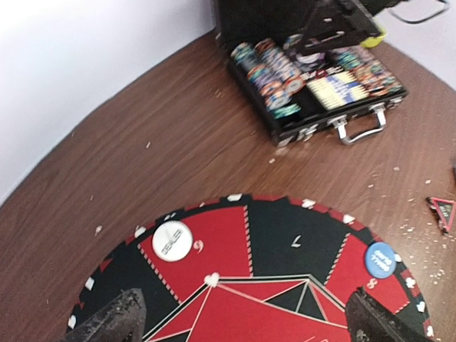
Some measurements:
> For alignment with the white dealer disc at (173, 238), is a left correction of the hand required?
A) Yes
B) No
A) Yes
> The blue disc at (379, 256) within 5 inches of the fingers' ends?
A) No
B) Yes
A) No
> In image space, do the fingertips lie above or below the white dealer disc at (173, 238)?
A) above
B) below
B) below
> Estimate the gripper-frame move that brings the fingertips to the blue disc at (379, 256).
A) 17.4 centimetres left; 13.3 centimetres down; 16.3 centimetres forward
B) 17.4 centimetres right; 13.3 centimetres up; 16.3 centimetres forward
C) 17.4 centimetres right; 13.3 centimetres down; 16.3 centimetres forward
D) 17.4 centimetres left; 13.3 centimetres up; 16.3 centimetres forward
C) 17.4 centimetres right; 13.3 centimetres down; 16.3 centimetres forward
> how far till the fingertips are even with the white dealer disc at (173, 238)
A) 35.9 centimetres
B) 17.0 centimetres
B) 17.0 centimetres
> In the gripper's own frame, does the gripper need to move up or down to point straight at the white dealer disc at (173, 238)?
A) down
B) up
A) down
